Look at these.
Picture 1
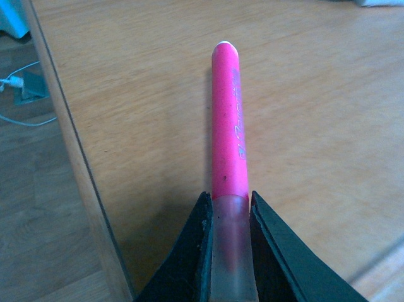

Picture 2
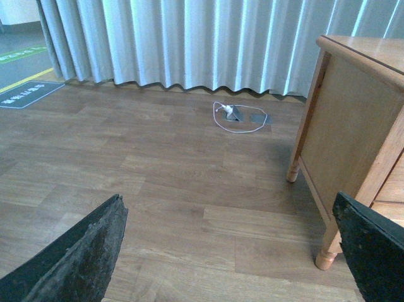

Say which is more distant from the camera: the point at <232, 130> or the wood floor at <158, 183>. the point at <232, 130>
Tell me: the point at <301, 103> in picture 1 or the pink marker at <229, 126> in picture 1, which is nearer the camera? the pink marker at <229, 126> in picture 1
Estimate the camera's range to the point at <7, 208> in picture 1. 67.7 cm
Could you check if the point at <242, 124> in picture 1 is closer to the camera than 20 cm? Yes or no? yes
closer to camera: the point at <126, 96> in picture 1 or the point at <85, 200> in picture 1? the point at <85, 200> in picture 1
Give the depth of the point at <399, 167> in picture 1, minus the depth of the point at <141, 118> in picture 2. -129.6 cm
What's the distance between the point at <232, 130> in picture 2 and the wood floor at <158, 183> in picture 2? 55.0 cm
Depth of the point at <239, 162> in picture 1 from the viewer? 11.0 cm
